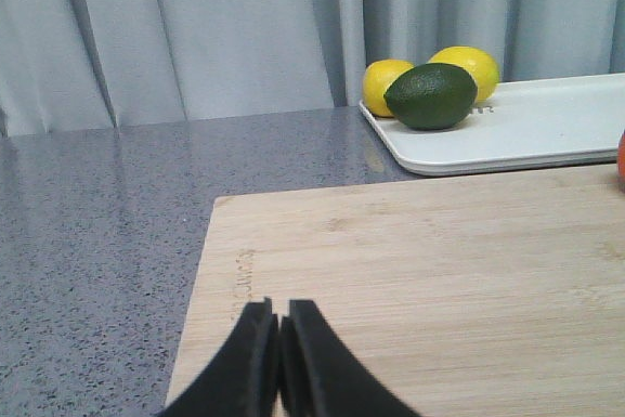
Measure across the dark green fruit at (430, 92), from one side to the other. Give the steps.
Physical size ≈ 6.7 cm
Edges: (415, 67), (450, 126)
Size in the image = √((450 - 415)² + (126 - 67)²) = 69 px
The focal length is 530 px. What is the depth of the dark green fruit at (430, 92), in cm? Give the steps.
Depth = focal length · physical size / size in the image = 530 · 6.7 / 69 = 51.5 cm
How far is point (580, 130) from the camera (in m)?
0.50
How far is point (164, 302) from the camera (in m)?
0.29
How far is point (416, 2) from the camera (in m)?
0.66
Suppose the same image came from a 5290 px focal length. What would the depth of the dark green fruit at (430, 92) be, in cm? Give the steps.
Depth = focal length · physical size / size in the image = 5290 · 6.7 / 69 = 513.7 cm
